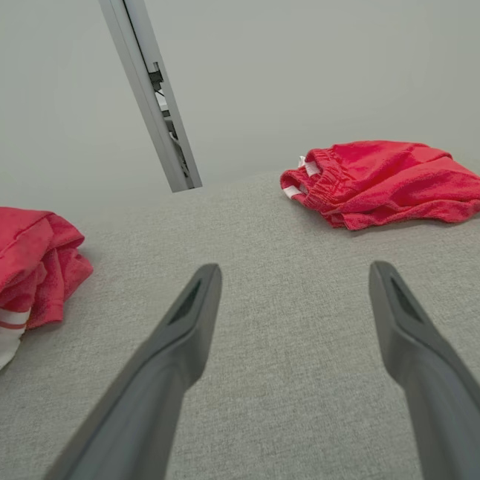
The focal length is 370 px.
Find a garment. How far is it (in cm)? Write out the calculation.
Position in the image: (374, 183)
Opposite edges: (284, 191), (478, 176)
Apparent span = √((478 − 284)² + (191 − 176)²) = 195 px
Real span ≈ 18.3 cm
Distance from the camera = focal length × real span ÷ apparent span = 370 × 18.3 ÷ 195 = 34.7 cm
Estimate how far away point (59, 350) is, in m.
0.25
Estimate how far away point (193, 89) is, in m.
0.71
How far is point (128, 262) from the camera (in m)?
0.33
